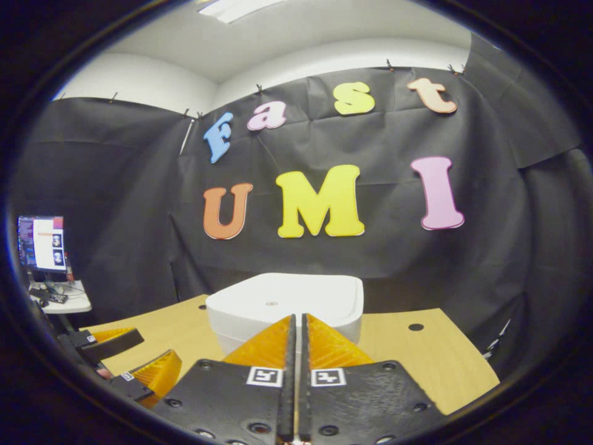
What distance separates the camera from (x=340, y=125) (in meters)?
0.733

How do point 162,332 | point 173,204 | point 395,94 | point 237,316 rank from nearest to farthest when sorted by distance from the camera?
point 237,316 < point 162,332 < point 395,94 < point 173,204

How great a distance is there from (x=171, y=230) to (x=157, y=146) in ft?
2.144

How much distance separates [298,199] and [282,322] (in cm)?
67.8

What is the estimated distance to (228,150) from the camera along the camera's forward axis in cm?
97.5

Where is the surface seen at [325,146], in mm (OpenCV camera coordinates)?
(117, -359, 757)

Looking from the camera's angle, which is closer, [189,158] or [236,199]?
[236,199]

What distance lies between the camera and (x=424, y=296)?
0.567 metres

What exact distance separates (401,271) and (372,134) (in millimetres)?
610

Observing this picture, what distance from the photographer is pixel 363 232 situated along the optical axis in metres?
0.671

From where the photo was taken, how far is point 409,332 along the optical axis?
1.481 ft

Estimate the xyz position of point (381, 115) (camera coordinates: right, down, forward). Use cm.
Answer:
(35.6, -52.6, 66.4)

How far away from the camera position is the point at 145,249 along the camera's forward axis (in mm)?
877

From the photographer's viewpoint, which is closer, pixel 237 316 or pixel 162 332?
pixel 237 316

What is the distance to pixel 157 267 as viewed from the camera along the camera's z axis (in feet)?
3.036

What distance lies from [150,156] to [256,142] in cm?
73.7

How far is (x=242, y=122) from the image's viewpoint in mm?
974
